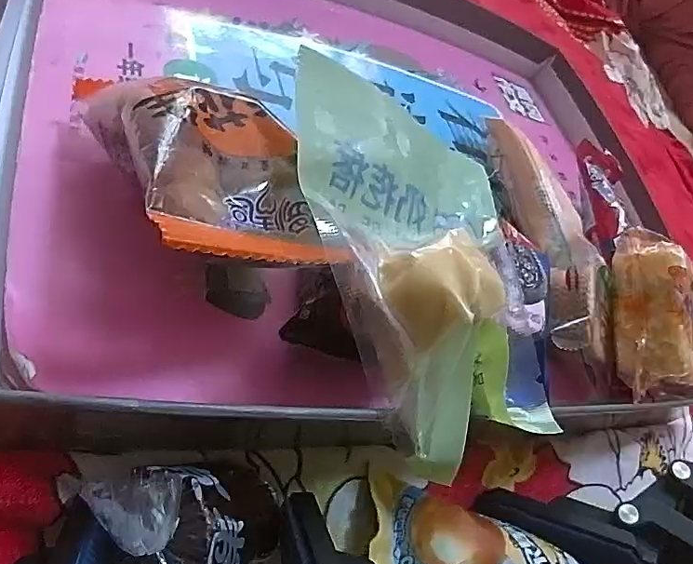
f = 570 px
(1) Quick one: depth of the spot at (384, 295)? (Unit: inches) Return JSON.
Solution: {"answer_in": 4.5}
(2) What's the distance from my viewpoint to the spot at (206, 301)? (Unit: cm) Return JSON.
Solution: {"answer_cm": 14.1}
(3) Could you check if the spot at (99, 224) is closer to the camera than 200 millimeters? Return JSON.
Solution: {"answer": true}
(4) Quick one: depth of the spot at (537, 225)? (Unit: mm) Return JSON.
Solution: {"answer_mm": 221}
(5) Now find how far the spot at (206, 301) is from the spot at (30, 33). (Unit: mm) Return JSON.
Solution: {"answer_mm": 116}
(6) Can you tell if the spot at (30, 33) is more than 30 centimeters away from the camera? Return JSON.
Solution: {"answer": false}
